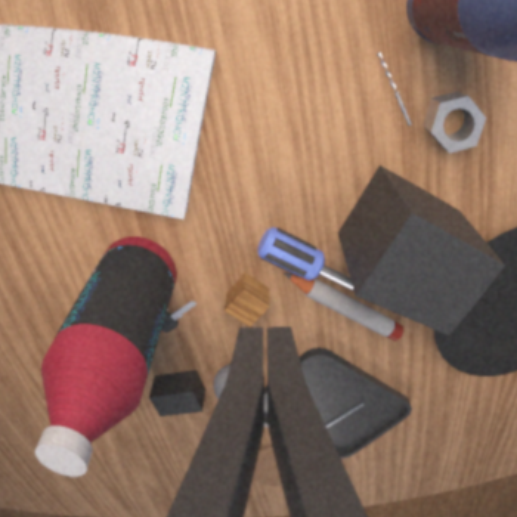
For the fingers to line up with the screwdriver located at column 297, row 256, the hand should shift 2.5 centimeters right.
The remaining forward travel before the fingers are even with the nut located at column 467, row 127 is 22.9 centimeters.
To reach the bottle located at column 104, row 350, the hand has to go left.
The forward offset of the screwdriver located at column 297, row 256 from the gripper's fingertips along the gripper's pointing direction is 21.6 centimeters.
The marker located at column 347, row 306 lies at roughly 38.1 centimeters from the camera.
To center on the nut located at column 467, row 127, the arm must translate right.
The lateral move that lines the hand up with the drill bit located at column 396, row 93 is 9.5 centimeters right.
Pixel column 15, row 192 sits 32.7 centimeters from the gripper's fingertips.
